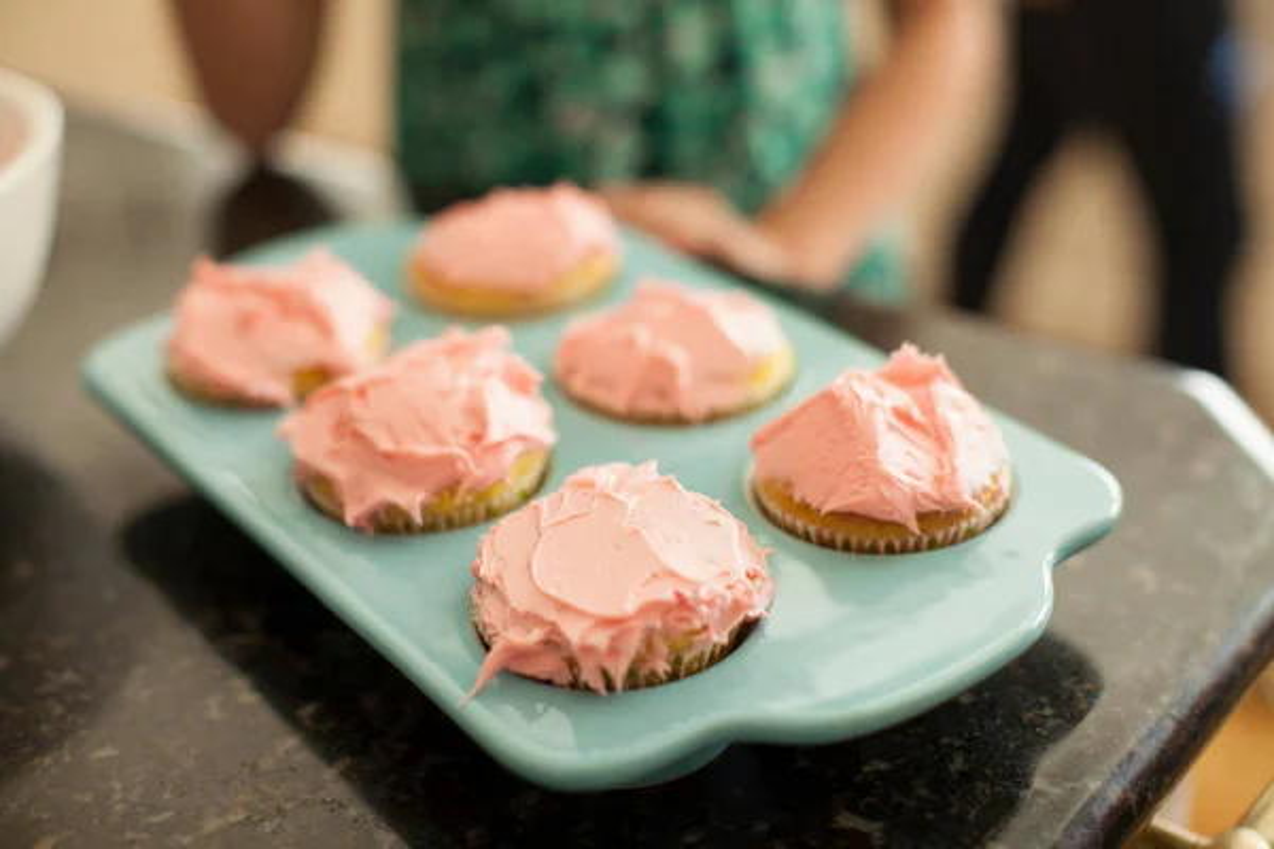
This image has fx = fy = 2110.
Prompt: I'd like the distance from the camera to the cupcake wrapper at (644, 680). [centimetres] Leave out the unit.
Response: 52.5

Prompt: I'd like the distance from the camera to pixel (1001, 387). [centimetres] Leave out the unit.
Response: 70.1

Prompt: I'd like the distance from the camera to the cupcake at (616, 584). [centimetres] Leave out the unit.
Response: 53.0

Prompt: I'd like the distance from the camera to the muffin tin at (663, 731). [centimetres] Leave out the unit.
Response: 51.0

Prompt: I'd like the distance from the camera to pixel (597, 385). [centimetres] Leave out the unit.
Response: 64.7

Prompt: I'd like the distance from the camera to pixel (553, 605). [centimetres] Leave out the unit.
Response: 52.8

